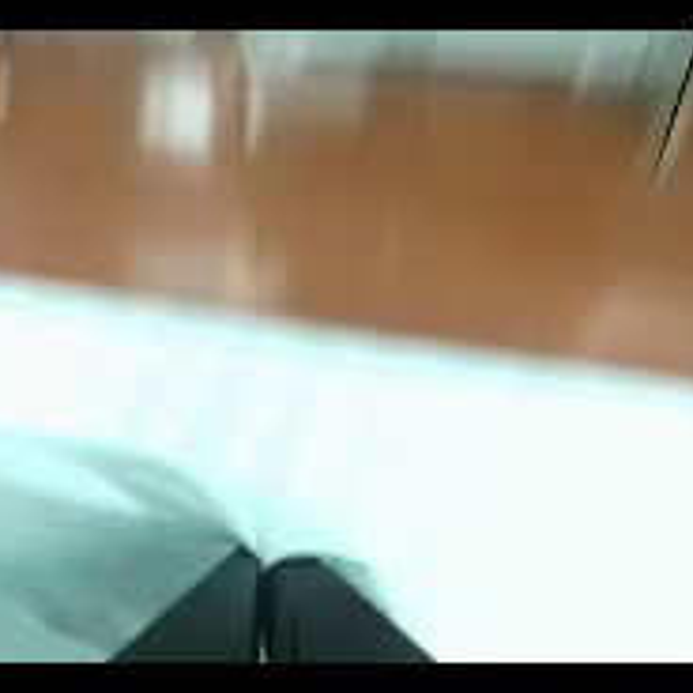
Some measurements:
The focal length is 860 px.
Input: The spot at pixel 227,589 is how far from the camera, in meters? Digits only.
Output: 0.160
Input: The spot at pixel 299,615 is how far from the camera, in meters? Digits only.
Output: 0.156
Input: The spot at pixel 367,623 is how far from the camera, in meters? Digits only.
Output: 0.146
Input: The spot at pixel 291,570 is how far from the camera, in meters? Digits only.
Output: 0.176
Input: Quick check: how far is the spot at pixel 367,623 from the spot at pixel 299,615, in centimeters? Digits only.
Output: 1.5
